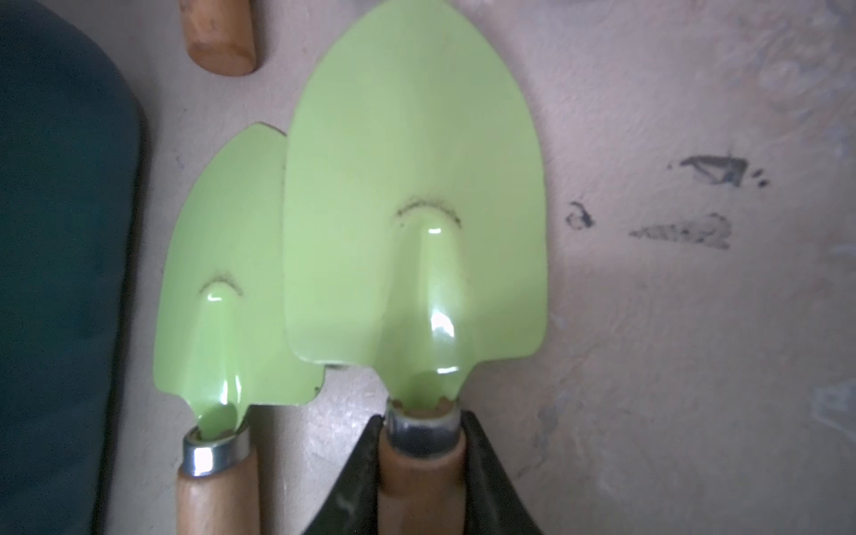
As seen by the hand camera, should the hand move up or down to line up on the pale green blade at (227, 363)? Up
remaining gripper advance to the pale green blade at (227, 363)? 1.3 cm
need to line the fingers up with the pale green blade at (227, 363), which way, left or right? Left
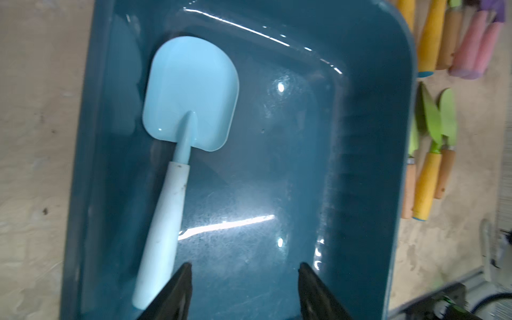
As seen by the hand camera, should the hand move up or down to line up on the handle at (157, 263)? Down
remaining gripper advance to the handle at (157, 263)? 2.0 cm
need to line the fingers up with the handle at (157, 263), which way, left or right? Left
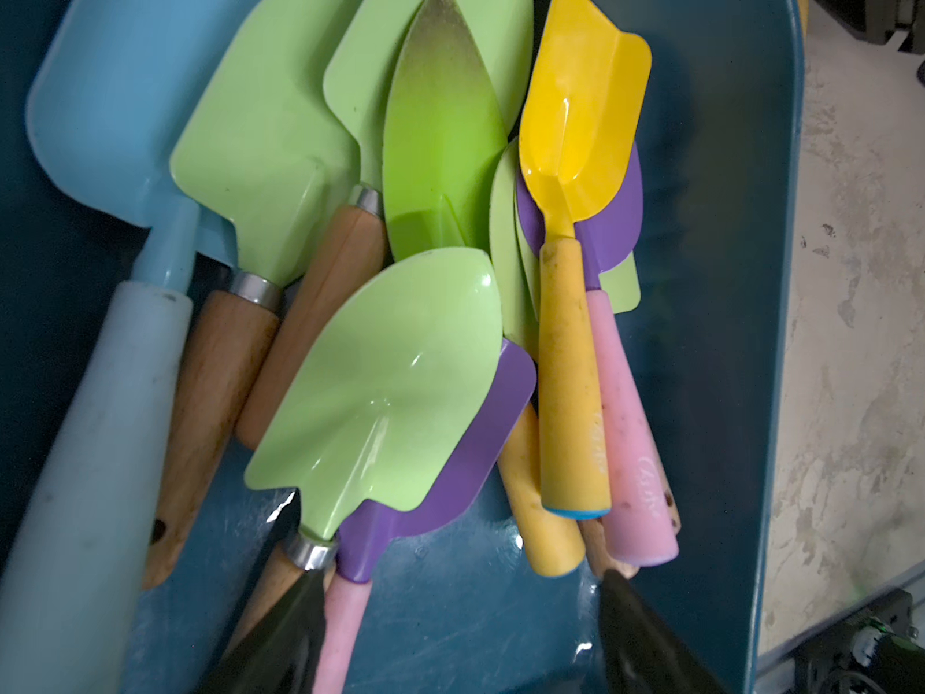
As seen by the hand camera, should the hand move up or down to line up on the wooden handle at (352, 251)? Up
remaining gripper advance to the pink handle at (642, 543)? 3.2 cm
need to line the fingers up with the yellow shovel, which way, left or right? Right
